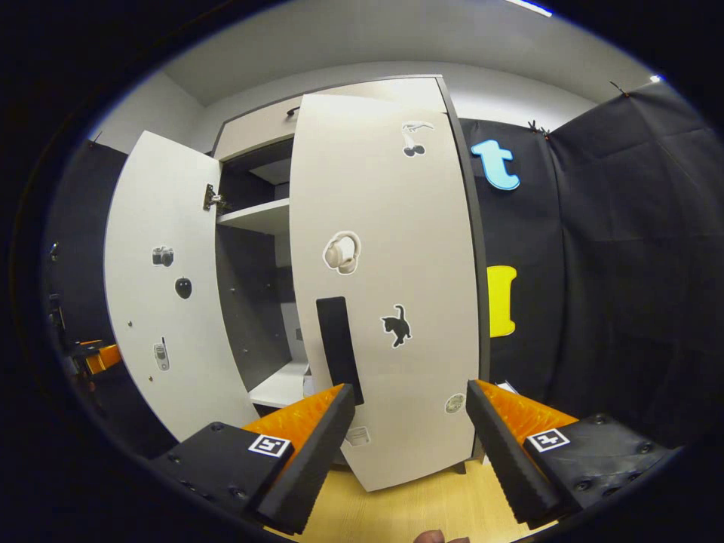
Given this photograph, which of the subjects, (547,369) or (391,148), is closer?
(391,148)

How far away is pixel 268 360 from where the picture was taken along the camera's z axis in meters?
0.582

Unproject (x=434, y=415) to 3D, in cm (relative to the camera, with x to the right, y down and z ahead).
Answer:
(11.2, 27.6, 32.8)

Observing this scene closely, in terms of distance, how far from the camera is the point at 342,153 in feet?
1.018

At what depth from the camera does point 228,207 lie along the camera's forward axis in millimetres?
470

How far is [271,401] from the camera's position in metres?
0.428

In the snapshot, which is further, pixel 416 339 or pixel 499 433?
pixel 416 339

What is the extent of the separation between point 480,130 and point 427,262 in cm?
105.1

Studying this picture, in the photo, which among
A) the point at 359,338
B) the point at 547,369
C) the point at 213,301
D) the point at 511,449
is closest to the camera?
the point at 511,449

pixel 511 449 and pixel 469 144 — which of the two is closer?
pixel 511 449

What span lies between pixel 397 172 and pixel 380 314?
0.232 metres

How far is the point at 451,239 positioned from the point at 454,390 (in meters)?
0.276

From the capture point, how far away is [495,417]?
80 mm

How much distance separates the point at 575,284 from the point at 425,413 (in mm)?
992

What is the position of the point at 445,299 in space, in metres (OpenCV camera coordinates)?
(0.119, 0.045, 0.329)

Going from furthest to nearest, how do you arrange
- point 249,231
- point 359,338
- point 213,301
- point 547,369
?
point 547,369 > point 249,231 > point 213,301 > point 359,338

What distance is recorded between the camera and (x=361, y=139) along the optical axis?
1.034ft

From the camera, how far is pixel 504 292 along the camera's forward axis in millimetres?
865

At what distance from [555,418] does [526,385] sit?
119.6 cm

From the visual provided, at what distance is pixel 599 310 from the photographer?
630 mm

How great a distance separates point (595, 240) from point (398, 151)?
96.4 centimetres

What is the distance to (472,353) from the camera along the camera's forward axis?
1.085 ft

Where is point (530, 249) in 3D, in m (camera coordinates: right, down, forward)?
(0.718, -0.116, 0.855)
